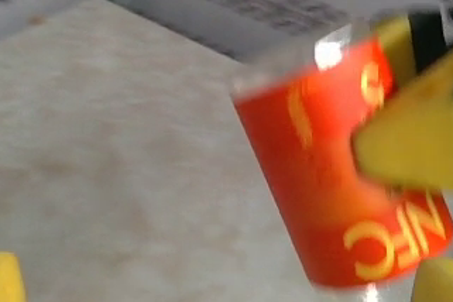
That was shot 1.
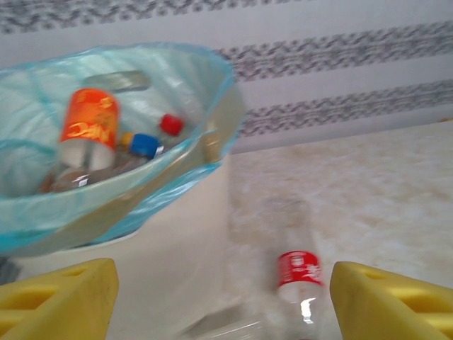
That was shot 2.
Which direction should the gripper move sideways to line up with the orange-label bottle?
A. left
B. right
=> A.
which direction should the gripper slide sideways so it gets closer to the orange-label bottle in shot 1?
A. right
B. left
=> A.
